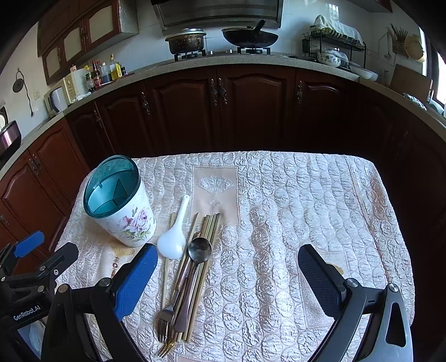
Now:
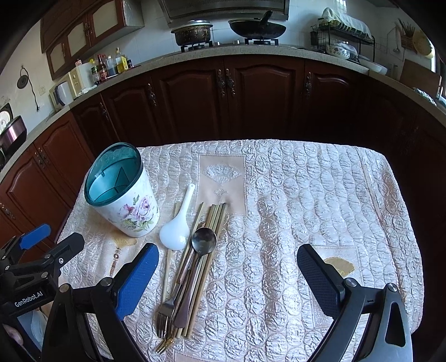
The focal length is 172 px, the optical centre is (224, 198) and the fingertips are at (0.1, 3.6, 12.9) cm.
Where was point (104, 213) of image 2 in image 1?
[102, 224]
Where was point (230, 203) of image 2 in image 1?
[223, 214]
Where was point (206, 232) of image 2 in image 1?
[201, 241]
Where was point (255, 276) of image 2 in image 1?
[249, 282]
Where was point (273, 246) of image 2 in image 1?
[265, 254]
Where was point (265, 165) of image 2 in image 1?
[257, 176]
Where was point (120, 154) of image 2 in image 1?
[117, 166]
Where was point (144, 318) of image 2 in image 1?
[145, 324]
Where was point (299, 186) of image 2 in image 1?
[289, 196]
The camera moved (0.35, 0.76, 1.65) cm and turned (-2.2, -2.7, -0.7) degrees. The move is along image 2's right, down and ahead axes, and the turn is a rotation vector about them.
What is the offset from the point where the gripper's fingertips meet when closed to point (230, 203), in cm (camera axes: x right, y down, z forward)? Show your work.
Same point in image 1: (223, 214)
Lens distortion: small
Corrected for the turn = (223, 214) rotated by (2.2, 2.7, 0.7) degrees = (231, 207)
Shift in y = 207 − 203 = 4 px, too small to triangulate
Depth ≈ 32.1 cm
Right of the camera ≈ 1.0 cm
Down from the camera ≈ 1.1 cm
From the fingertips = (right, down, depth) − fingertips = (1.0, 1.1, 32.1) − (0.1, 3.6, 12.9) = (0.9, -2.5, 19.2) cm
Is that point where the fingertips would close? no
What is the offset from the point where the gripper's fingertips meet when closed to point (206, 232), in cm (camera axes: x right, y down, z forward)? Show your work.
Same point in image 1: (201, 241)
Lens distortion: small
Corrected for the turn = (201, 241) rotated by (2.2, 2.7, 0.7) degrees = (209, 234)
Shift in x = 209 − 206 = 3 px, too small to triangulate
Depth ≈ 26.4 cm
Right of the camera ≈ -2.9 cm
Down from the camera ≈ 5.3 cm
From the fingertips = (right, down, depth) − fingertips = (-2.9, 5.3, 26.4) − (0.1, 3.6, 12.9) = (-3.0, 1.7, 13.5) cm
Is that point where the fingertips would close? no
